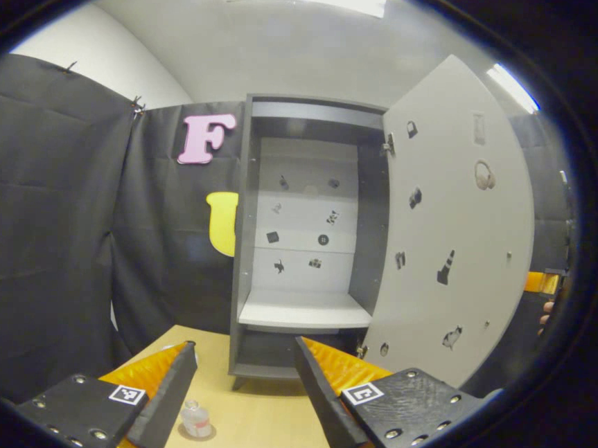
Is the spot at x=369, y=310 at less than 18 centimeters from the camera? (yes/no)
no
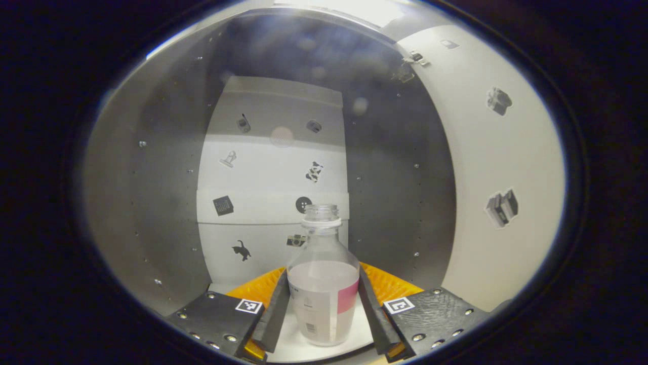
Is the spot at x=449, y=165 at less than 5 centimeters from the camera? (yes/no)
no
